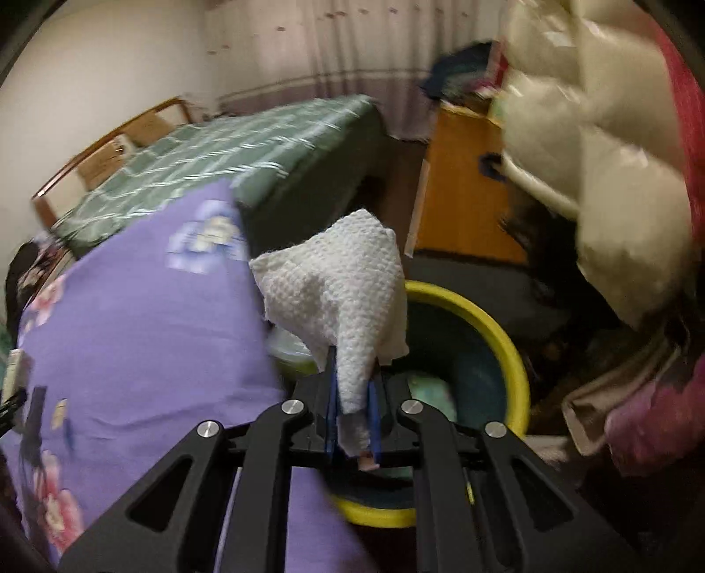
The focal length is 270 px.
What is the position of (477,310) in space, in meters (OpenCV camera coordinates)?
(0.127, 0.022, 0.247)

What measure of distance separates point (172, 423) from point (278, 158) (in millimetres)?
945

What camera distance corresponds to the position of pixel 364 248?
11.8 cm

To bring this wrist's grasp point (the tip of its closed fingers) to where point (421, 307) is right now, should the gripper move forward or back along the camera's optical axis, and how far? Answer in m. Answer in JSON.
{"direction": "forward", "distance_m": 0.151}

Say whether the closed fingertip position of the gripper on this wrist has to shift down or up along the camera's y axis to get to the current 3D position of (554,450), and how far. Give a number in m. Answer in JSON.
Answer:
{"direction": "down", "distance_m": 0.177}

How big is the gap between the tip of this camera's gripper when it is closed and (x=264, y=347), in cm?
10.4

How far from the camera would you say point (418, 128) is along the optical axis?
7.404ft

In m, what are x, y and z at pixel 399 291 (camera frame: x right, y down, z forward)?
(0.022, 0.001, 0.117)

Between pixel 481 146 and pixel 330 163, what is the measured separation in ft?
2.117

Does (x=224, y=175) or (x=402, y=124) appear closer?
(x=224, y=175)

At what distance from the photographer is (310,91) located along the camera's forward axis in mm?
2261

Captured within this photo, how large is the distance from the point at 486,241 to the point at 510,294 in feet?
0.403

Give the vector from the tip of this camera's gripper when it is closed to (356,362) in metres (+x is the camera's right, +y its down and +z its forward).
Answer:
(0.001, -0.008, -0.029)

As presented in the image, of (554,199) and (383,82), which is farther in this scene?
(383,82)

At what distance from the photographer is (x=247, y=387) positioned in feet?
0.569

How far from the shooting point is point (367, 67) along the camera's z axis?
6.381 ft

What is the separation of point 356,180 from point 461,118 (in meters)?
0.687

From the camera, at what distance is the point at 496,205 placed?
570 millimetres

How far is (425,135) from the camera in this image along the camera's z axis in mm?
2288

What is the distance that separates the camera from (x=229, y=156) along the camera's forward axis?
106.1 cm

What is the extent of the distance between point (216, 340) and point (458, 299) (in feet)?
0.749

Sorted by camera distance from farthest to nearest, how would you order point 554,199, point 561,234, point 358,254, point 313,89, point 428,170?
point 313,89 → point 428,170 → point 561,234 → point 554,199 → point 358,254

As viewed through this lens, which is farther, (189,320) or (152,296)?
(152,296)

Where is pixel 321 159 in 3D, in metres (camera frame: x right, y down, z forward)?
(-0.115, -0.532, 1.030)

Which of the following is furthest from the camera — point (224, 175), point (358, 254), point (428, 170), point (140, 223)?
point (224, 175)

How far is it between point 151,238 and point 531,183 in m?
0.495

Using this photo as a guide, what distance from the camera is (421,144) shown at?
2397mm
